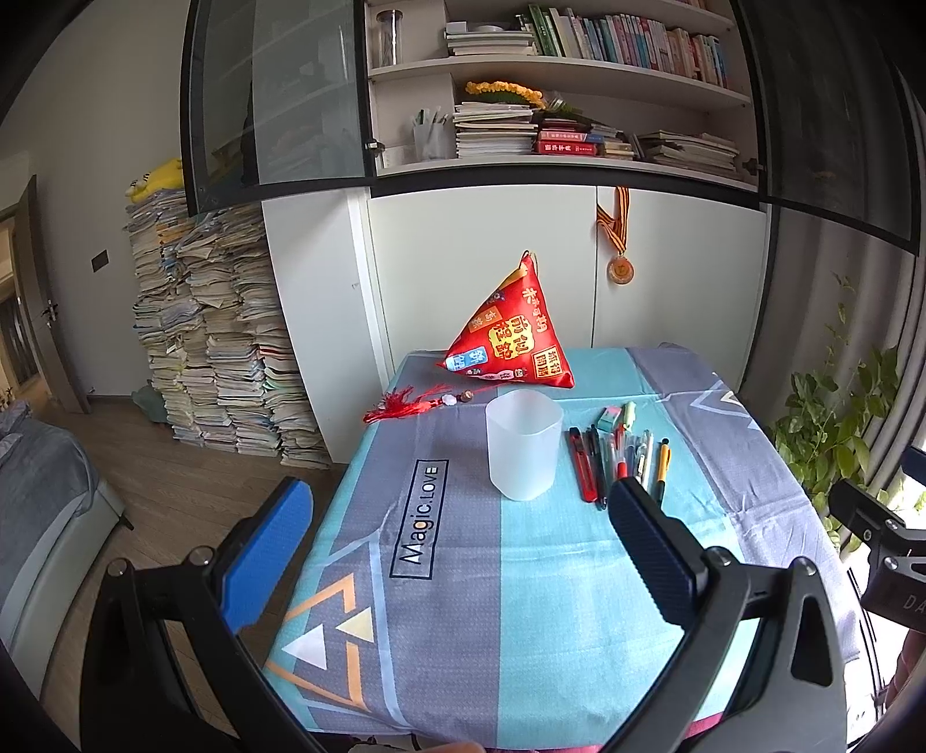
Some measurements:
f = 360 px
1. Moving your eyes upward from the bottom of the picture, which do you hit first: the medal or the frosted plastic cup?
the frosted plastic cup
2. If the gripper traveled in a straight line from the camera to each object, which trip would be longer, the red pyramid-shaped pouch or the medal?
the medal
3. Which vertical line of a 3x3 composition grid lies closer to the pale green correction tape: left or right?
right
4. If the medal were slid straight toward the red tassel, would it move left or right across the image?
left
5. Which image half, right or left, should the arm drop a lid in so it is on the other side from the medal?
left
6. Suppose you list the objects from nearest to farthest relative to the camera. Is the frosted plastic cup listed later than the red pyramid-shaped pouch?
no
